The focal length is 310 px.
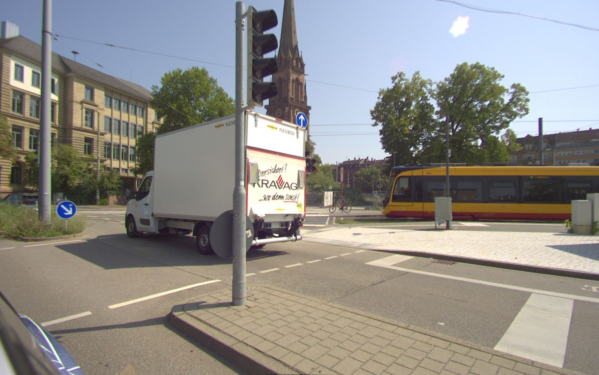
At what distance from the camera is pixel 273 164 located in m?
6.61

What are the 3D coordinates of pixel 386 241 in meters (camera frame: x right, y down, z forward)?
(2.95, 1.73, 10.05)

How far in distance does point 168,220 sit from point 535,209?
19.5 meters

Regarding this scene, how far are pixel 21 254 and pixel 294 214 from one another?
708cm

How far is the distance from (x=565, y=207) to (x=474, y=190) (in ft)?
15.1

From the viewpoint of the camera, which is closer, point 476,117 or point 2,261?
point 2,261

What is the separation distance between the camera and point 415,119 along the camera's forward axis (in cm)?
4660

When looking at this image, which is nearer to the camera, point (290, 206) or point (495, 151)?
point (290, 206)

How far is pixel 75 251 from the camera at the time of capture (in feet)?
26.7

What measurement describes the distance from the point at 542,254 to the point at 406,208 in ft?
37.7

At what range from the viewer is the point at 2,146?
34.1 metres

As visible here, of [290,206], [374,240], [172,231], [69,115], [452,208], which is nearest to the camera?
[290,206]

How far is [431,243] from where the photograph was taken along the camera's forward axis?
9.11 metres

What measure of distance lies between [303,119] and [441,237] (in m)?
6.23

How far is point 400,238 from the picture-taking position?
10507 millimetres

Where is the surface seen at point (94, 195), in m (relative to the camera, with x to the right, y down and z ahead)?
(-26.11, 1.13, 40.54)

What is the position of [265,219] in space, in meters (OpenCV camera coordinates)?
(-0.59, 0.66, 6.31)

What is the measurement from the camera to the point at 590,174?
17578 mm

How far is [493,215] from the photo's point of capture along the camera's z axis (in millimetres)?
18149

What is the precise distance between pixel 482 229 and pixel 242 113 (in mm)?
11954

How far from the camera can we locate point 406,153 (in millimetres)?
45409

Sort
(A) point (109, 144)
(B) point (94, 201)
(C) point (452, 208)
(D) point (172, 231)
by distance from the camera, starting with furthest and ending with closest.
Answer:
(A) point (109, 144)
(B) point (94, 201)
(C) point (452, 208)
(D) point (172, 231)

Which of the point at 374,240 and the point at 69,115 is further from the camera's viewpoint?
the point at 69,115
